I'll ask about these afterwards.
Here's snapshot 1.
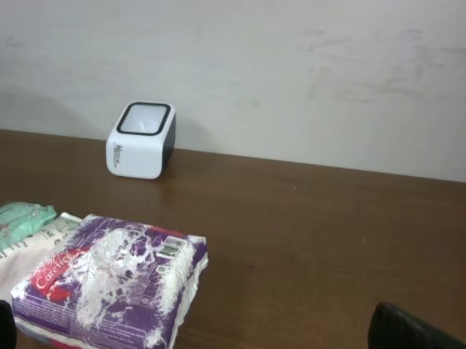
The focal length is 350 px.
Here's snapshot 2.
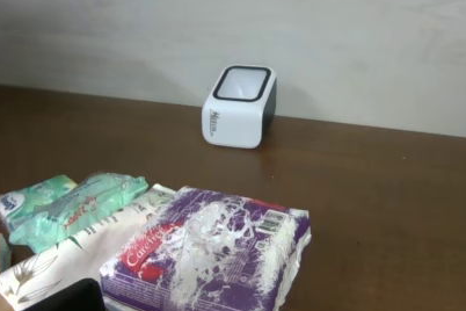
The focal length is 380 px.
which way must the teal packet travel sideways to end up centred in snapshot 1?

right

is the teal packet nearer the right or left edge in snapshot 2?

left

